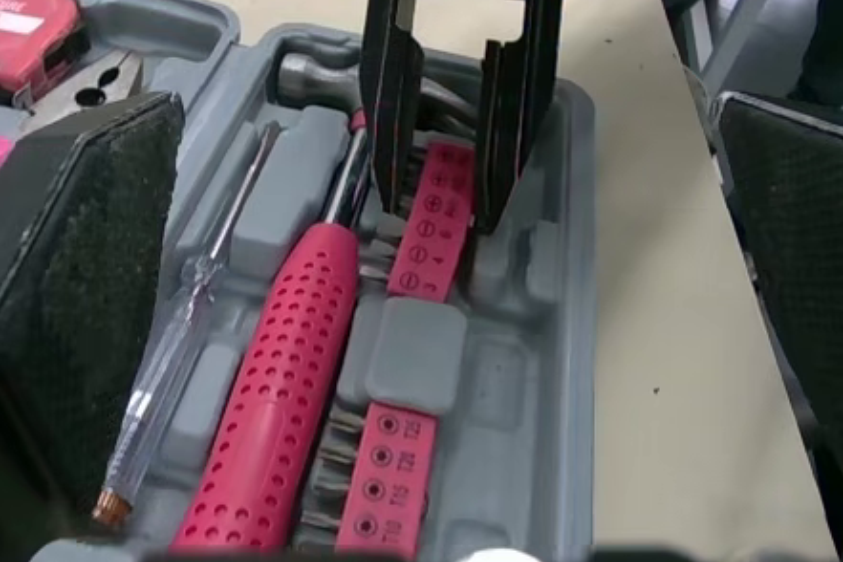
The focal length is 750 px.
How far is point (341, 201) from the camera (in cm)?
21.4
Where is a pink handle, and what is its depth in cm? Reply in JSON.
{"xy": [241, 511], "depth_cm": 14.8}
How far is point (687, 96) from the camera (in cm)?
31.2
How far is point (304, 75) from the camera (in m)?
0.247
